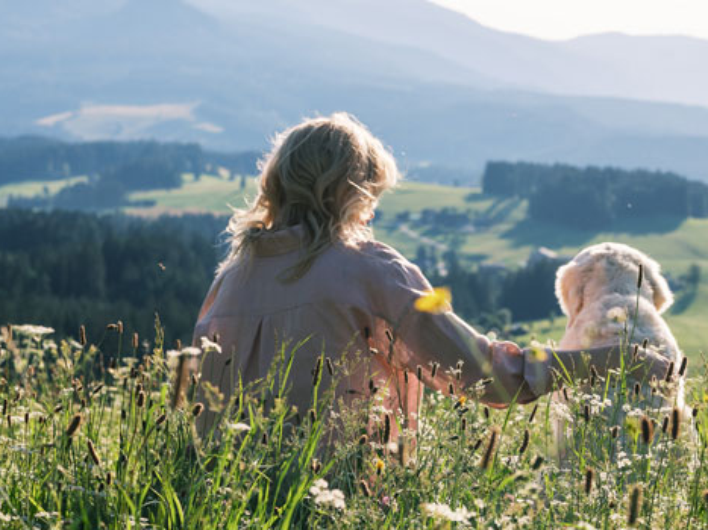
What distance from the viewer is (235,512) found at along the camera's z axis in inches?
105

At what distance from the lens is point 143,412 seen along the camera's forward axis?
2877 mm

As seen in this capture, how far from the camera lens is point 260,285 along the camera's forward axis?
4456 millimetres

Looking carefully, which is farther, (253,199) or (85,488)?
(253,199)

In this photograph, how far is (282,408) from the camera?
2705mm

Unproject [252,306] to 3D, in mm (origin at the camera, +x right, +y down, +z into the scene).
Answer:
(-501, 207, 4431)

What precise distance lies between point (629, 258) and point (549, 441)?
292 centimetres

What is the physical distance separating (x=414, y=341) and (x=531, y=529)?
1.68 m

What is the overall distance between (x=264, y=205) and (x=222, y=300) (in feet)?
1.81

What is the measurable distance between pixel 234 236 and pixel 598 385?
2029mm

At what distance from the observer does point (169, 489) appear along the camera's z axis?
2.54 meters

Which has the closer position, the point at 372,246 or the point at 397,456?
the point at 397,456

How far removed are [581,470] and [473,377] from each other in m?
1.15

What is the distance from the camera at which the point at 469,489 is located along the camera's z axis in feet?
9.39

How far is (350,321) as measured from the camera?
14.0ft

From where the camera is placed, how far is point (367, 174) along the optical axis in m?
4.52

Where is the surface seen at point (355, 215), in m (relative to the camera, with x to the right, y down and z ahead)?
(0.01, -0.25, 4.47)

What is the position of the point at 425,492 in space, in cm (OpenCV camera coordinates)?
(24, 76, 295)

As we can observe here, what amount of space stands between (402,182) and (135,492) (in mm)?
2800

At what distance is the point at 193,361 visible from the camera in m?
2.71

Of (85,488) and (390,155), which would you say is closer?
(85,488)

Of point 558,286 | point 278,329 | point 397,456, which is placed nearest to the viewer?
point 397,456

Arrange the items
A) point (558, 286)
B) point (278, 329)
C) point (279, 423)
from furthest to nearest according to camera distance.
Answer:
point (558, 286), point (278, 329), point (279, 423)
